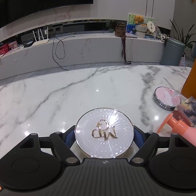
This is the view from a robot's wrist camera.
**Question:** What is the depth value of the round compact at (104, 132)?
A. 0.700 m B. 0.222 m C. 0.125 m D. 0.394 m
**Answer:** C

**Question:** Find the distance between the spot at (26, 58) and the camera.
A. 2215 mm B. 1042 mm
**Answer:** B

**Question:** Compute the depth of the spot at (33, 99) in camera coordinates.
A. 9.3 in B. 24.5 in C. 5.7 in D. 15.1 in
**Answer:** A

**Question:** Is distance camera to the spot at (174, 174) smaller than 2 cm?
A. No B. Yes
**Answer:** A

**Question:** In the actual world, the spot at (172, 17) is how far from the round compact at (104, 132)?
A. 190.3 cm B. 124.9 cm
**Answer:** A

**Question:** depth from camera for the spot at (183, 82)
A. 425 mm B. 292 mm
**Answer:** B

